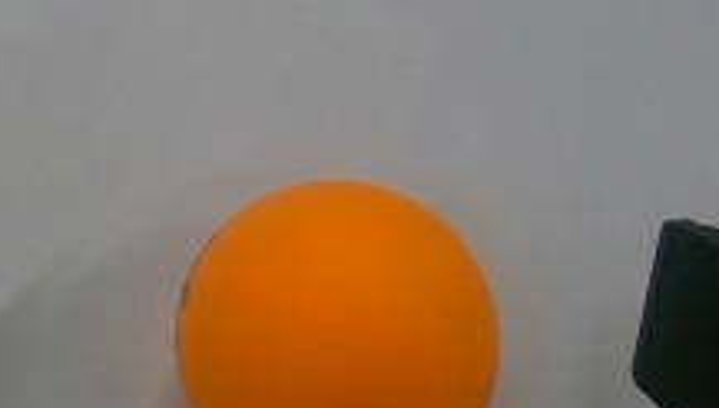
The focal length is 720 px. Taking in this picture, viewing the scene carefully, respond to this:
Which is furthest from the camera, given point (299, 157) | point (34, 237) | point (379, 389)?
point (299, 157)

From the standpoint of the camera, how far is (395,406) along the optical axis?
81 millimetres

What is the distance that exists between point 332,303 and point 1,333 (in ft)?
0.181

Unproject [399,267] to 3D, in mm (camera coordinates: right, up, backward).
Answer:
(4, -7, -82)

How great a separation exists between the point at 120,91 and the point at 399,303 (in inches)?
3.01

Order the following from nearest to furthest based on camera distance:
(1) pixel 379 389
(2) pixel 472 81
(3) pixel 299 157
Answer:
(1) pixel 379 389, (3) pixel 299 157, (2) pixel 472 81

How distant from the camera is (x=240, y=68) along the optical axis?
0.462 ft

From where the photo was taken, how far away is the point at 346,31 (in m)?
0.154

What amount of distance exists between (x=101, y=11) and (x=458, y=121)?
7.4 centimetres

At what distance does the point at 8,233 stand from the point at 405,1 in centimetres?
9.9

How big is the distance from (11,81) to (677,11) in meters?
0.151

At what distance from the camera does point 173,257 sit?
115mm

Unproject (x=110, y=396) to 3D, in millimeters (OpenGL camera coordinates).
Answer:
(-36, -28, -99)

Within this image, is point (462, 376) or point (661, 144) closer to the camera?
point (462, 376)

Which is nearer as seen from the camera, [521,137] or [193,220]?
[193,220]

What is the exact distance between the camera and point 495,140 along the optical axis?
0.487 feet

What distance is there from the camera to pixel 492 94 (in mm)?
155

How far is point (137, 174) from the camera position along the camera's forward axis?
12.1 centimetres

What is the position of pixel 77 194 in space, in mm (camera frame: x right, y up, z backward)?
(-47, 2, -116)

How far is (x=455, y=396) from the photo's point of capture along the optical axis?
0.084 metres

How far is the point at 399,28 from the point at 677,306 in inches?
3.36

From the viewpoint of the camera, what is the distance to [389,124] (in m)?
0.143
